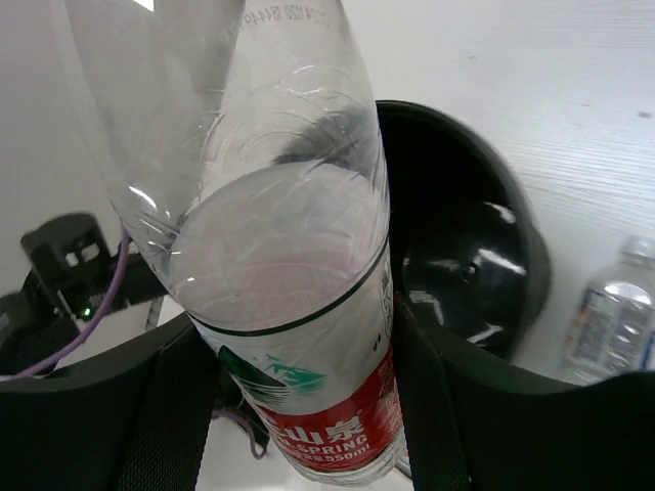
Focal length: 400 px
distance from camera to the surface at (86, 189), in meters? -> 0.733 m
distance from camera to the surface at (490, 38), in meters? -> 0.500 m
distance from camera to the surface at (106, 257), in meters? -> 0.432 m
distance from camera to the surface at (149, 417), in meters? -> 0.083 m
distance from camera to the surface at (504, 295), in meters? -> 0.463 m
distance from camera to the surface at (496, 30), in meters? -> 0.496 m
